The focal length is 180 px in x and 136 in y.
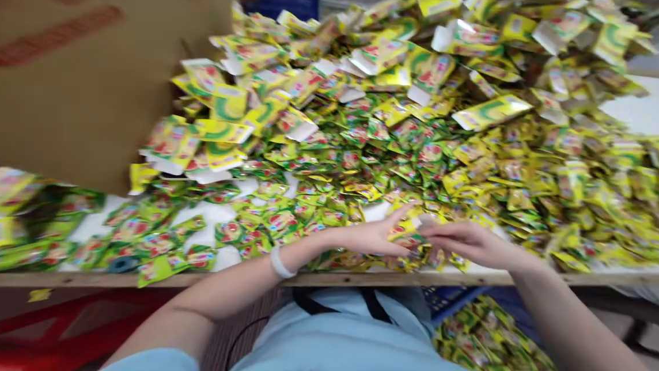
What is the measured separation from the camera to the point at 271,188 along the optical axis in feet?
1.288

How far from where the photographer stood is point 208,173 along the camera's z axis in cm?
35.2

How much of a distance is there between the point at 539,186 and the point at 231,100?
657 millimetres

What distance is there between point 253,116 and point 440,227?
408 mm

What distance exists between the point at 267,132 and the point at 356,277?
396 millimetres

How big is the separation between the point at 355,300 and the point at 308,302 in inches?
3.26

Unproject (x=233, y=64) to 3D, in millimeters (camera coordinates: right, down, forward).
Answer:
(-182, -308, 359)

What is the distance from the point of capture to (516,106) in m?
0.305

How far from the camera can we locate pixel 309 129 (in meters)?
0.349

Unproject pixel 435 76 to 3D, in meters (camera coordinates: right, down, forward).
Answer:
(0.204, -0.276, 0.326)

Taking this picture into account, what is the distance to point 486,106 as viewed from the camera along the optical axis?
1.068 feet

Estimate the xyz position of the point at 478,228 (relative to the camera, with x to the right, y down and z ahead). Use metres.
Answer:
(0.183, 0.070, 0.211)

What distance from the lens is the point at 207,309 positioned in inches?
9.29

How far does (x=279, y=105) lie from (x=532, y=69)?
0.492 meters

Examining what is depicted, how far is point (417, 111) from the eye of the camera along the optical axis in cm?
34.5

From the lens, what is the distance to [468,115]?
33.1cm

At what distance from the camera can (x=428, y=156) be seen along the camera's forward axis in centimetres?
35.8

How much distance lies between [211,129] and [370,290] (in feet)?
1.584
